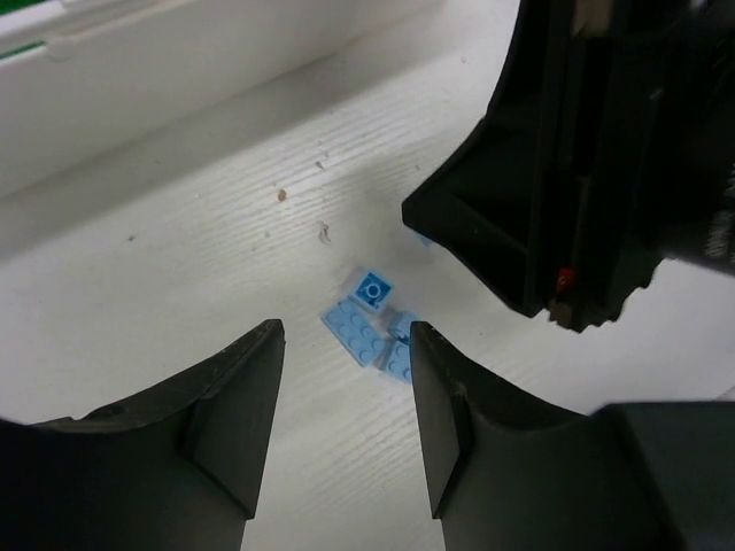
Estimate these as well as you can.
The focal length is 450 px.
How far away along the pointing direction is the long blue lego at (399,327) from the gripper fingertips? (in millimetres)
Around 34 mm forward.

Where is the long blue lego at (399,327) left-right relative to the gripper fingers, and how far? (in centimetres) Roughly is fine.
2 cm right, more or less.

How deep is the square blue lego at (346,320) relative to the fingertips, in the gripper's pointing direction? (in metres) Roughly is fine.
Roughly 0.04 m.

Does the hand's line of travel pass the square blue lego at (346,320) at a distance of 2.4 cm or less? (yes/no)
No

